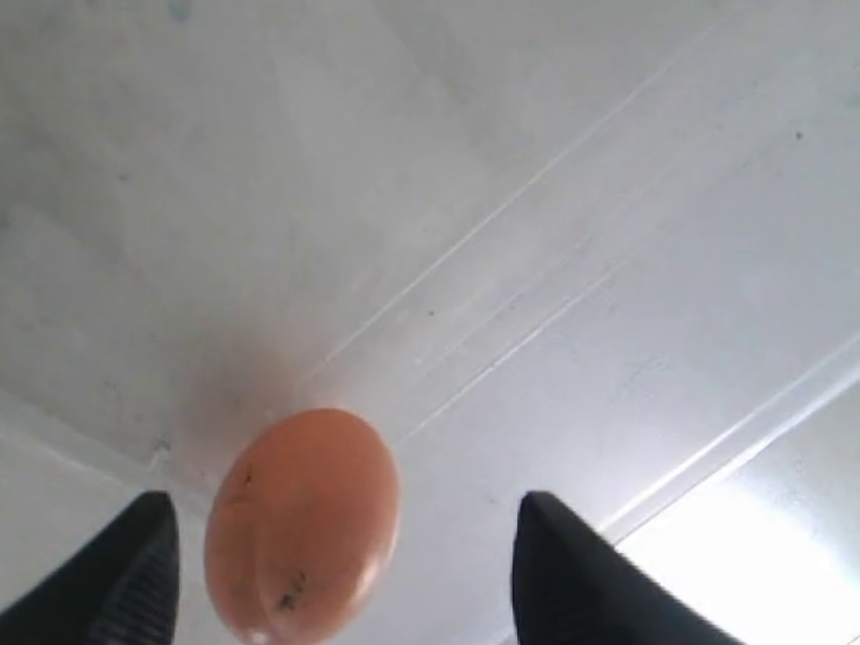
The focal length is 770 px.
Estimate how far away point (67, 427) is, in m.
0.171
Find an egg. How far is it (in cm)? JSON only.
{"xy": [306, 528], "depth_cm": 16.0}
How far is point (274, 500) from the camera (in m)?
0.161
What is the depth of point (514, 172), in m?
0.175
